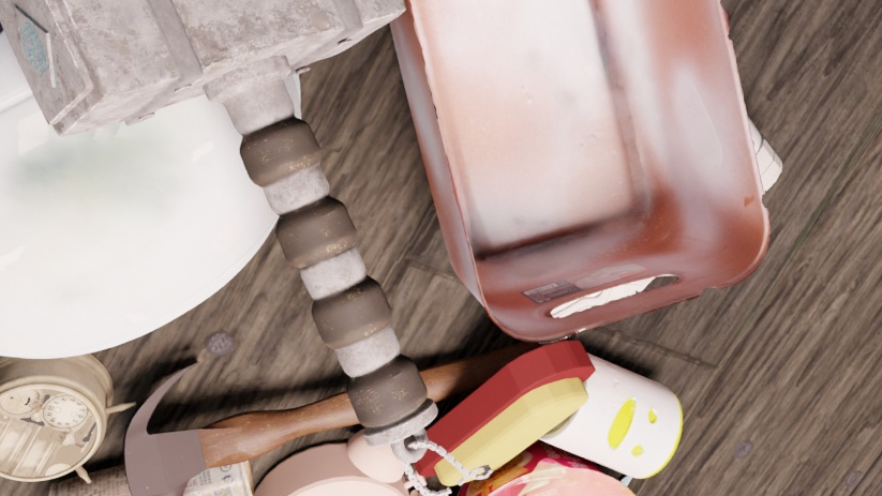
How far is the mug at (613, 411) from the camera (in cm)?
82.6
